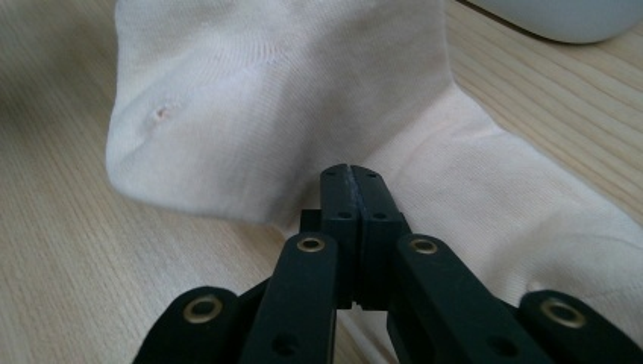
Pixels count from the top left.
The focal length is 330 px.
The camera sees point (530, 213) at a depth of 9.1 centimetres.
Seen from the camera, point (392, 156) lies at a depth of 10.6 centimetres.
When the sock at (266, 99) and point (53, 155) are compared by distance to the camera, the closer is the sock at (266, 99).
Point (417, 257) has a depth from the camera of 6.4 centimetres.
